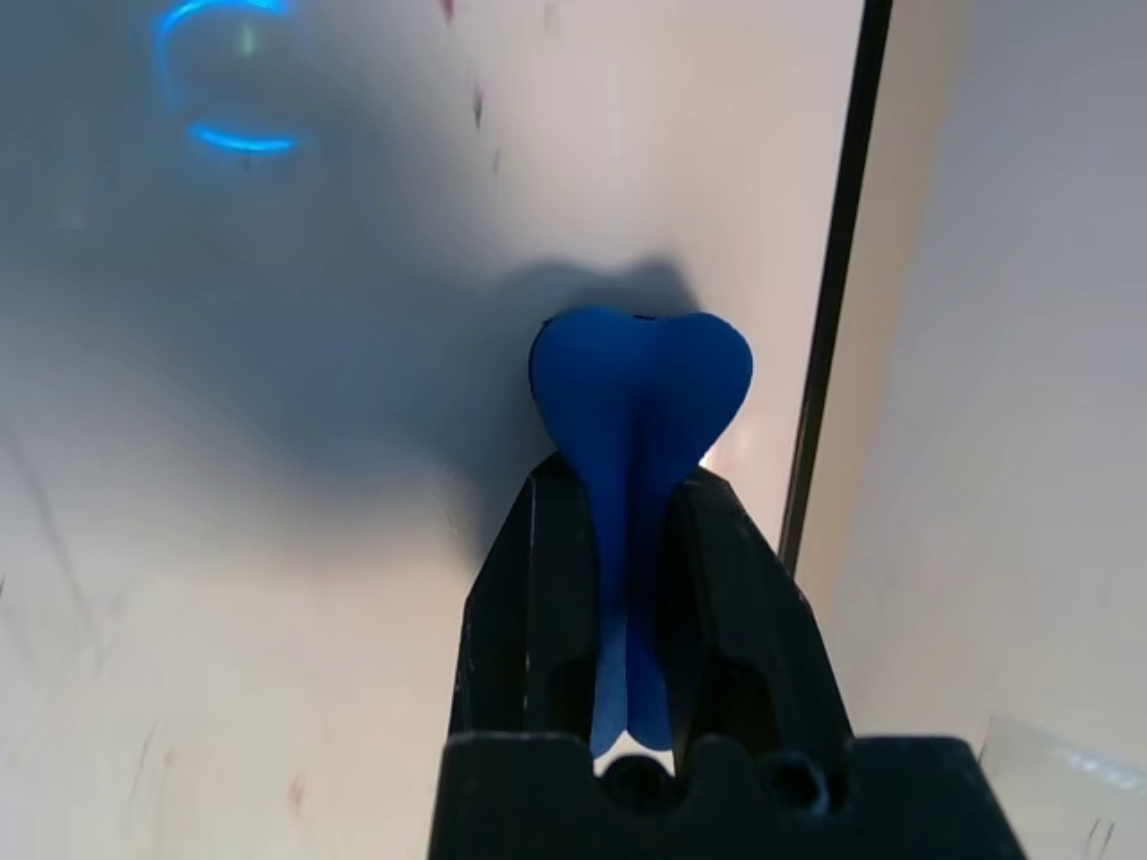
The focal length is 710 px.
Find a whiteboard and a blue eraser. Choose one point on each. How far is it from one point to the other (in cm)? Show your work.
Whiteboard: pixel (271, 450), depth ~ 10.9 cm
Blue eraser: pixel (644, 384), depth ~ 11.1 cm
Difference in the image plane ~ 5.9 cm
Depth difference = 11.1 - 10.9 = 0.2 cm
Straight-line distance = sqrt(difference in the image plane**2 + depth difference**2) = sqrt(5.9**2 + 0.2**2) = 5.9 cm
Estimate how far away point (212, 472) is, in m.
0.106
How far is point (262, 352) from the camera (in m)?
0.103
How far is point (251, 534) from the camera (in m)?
0.113
